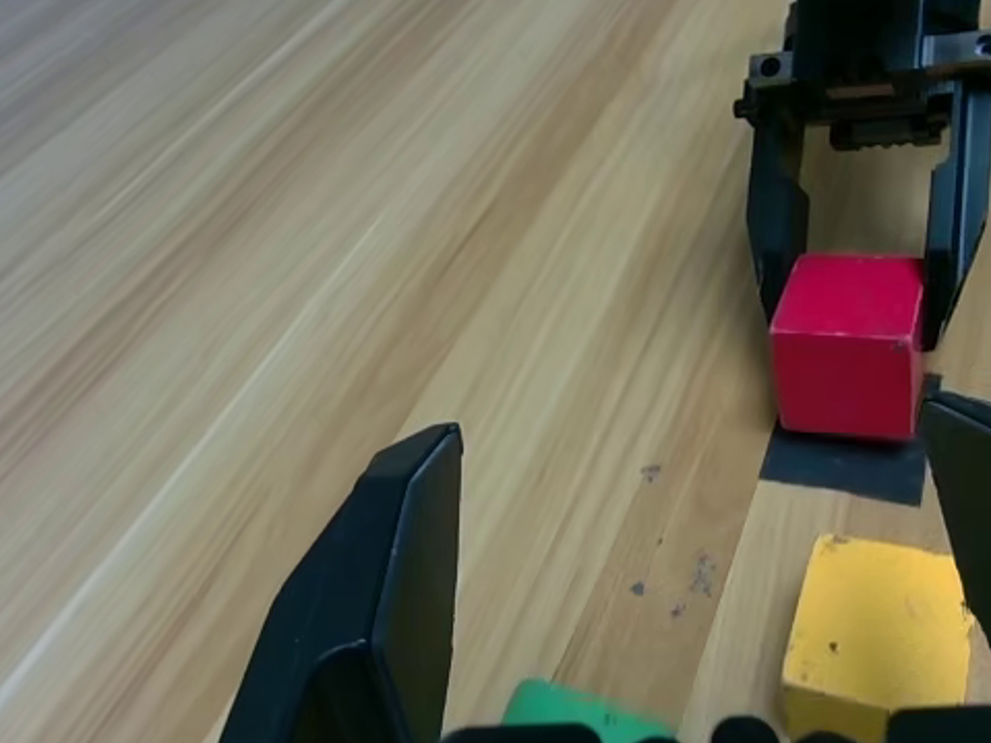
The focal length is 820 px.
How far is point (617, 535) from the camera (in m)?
0.262
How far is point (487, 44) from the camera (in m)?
0.488
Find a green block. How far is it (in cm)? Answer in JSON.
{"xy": [538, 700], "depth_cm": 19.0}
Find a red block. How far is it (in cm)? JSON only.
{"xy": [847, 352], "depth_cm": 23.5}
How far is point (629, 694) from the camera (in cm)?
22.7
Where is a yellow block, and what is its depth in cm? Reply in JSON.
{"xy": [878, 638], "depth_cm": 18.2}
